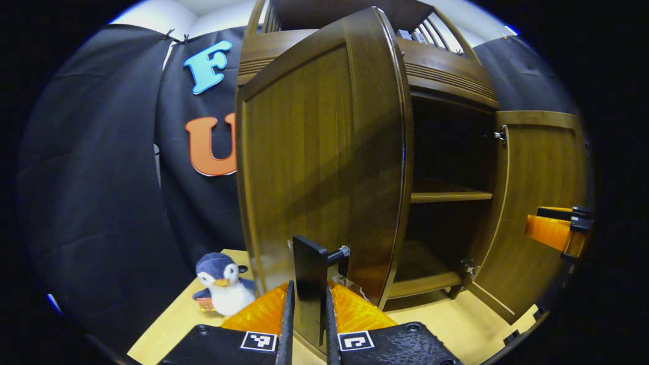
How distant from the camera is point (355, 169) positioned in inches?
5.43

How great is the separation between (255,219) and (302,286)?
0.18m

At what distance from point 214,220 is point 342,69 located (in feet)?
2.60

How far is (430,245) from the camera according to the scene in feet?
1.94

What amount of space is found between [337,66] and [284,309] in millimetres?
199

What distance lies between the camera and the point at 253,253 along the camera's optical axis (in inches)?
12.28

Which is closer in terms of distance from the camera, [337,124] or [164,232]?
[337,124]

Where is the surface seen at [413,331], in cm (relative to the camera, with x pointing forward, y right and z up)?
(5.6, 4.3, -7.4)

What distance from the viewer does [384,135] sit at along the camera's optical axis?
11.8 cm

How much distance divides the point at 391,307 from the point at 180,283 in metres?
0.89

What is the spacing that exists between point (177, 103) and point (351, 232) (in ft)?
2.88

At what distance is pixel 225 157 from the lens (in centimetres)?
67.7

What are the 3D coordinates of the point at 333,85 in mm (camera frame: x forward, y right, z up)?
(141, 8, 89)

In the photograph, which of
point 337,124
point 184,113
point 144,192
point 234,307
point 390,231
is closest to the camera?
point 390,231

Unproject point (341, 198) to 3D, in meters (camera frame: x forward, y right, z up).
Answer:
(0.150, 0.014, -0.014)

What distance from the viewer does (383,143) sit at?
0.393 ft

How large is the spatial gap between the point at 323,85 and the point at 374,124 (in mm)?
66

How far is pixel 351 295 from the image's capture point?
108 mm

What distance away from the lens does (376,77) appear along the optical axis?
0.11 m

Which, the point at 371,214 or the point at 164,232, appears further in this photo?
the point at 164,232

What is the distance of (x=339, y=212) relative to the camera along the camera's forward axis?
0.15m

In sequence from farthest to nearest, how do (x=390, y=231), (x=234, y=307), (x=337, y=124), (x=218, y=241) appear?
(x=218, y=241) → (x=234, y=307) → (x=337, y=124) → (x=390, y=231)

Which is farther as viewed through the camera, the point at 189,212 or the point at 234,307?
the point at 189,212
